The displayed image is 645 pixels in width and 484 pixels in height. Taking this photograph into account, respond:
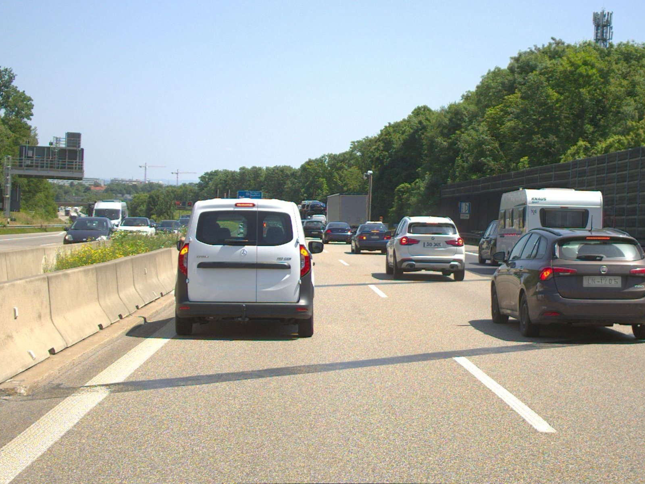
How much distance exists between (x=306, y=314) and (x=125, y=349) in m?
2.15

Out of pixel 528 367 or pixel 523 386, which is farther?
pixel 528 367

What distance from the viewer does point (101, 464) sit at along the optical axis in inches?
335

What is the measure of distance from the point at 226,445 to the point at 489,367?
5820 mm

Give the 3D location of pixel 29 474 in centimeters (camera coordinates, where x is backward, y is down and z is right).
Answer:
(-822, 137, -174)

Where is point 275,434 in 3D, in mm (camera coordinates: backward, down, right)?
(-9880, 1367, -338)

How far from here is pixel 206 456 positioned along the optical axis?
8.97 metres

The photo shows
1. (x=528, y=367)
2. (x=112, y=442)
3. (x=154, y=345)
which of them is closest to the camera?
(x=112, y=442)

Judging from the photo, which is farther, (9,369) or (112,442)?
(9,369)

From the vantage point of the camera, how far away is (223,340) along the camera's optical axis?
17.5 metres

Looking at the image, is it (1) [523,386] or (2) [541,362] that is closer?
(1) [523,386]

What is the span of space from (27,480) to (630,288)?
34.7 ft

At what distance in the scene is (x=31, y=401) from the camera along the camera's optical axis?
11.3 m

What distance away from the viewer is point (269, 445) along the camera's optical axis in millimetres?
9364

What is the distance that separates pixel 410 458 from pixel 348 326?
36.2 ft

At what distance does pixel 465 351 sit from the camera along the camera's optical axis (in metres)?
16.5

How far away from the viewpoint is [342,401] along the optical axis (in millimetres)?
11663

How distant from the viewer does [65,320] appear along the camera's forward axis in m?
14.9

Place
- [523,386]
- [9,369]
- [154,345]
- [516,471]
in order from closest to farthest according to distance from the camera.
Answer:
[516,471] → [9,369] → [523,386] → [154,345]

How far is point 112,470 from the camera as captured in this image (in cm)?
840

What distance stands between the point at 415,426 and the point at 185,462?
2182mm

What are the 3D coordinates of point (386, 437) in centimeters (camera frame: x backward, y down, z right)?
(-976, 137, 46)

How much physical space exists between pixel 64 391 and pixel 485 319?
35.2 ft
